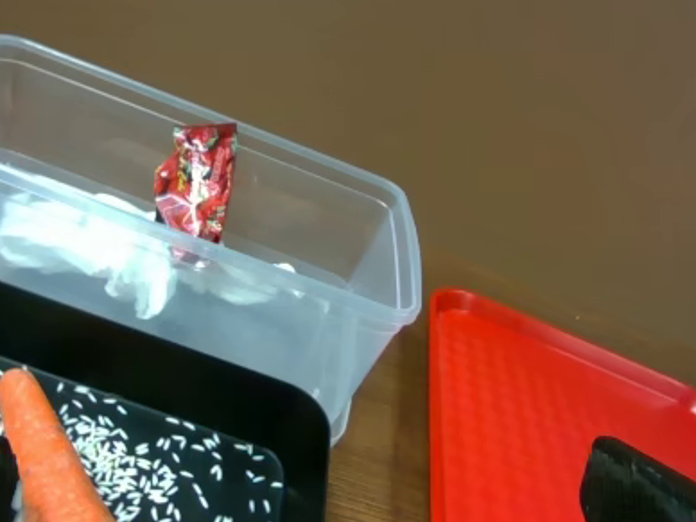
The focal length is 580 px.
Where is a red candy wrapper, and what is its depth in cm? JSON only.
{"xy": [194, 173], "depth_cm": 41.5}
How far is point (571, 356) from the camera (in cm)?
53.5
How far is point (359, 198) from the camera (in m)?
0.436
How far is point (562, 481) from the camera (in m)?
0.383
